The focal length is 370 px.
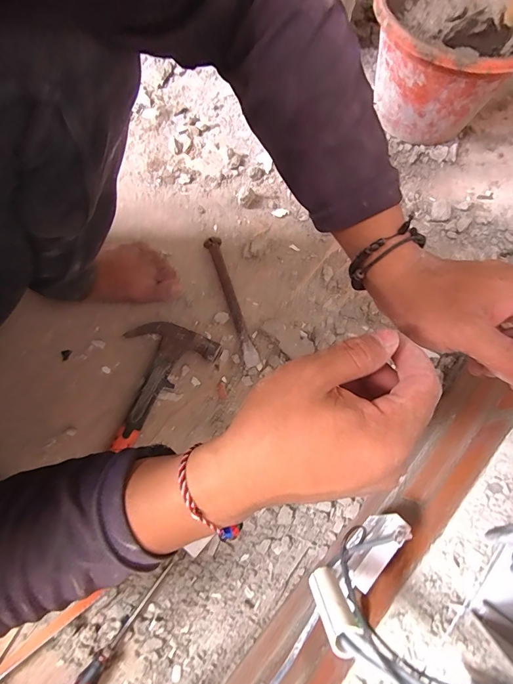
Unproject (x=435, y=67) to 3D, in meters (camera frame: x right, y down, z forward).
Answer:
(0.238, -0.363, 0.487)

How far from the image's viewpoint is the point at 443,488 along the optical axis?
1.121 feet

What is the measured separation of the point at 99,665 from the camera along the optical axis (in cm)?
40.7

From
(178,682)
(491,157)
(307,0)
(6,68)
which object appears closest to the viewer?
(6,68)

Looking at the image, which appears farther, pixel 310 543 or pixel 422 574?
pixel 310 543

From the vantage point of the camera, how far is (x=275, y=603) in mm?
453

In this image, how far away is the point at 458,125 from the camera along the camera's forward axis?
1.897 feet

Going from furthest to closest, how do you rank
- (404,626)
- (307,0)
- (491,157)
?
(491,157) > (404,626) > (307,0)

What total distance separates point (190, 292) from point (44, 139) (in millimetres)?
337

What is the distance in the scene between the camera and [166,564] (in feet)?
1.497

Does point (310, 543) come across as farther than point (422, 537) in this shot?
Yes

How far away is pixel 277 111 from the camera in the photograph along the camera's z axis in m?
0.245

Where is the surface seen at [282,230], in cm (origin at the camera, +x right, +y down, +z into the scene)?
(4.2, -17.9, 59.3)

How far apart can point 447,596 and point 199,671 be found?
32.3cm

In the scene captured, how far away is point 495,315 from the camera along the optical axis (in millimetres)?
218

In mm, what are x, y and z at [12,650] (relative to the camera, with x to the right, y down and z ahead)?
(-279, 354, 421)

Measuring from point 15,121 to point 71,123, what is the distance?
0.030 meters

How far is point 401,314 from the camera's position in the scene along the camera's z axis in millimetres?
239

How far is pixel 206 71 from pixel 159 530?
755mm

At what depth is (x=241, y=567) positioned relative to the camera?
45.5 centimetres

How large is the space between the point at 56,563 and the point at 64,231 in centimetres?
27.4

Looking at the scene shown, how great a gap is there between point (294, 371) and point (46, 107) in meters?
0.207

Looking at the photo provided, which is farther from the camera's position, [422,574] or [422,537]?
[422,537]
